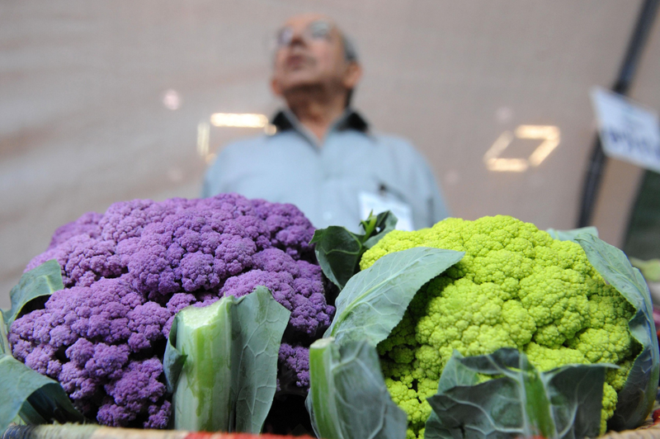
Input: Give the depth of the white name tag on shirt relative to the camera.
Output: approx. 74.9 cm
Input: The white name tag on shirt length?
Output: approx. 8.9 cm
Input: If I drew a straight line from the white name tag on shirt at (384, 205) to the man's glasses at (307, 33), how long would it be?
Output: approx. 36.7 cm
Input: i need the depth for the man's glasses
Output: approx. 88.1 cm
